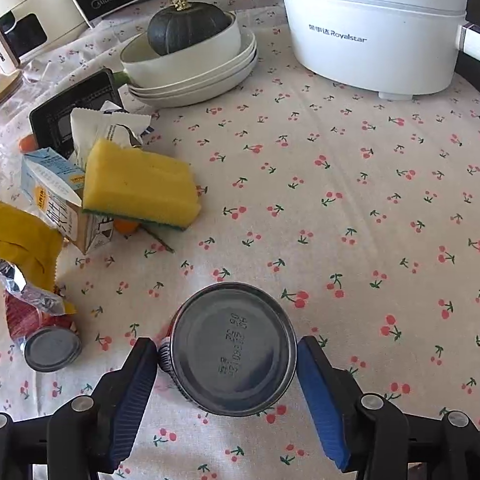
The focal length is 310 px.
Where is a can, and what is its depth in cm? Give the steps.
Location: (229, 352)
Edges: (176, 313), (287, 387)
Apparent size = √((287 - 176)² + (387 - 313)²) = 133 px
Real size ≈ 5.0 cm
Distance from the camera = focal length · real size / apparent size = 310 · 5.0 / 133 = 11.7 cm
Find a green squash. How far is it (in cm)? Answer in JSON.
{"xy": [182, 25], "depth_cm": 26.2}
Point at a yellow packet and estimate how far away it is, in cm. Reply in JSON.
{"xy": [24, 241], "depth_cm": 19.0}
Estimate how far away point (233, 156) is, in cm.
27.3
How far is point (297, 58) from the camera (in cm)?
31.5
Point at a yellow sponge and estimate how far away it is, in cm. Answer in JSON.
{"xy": [129, 183], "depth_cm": 20.8}
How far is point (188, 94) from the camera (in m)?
0.299
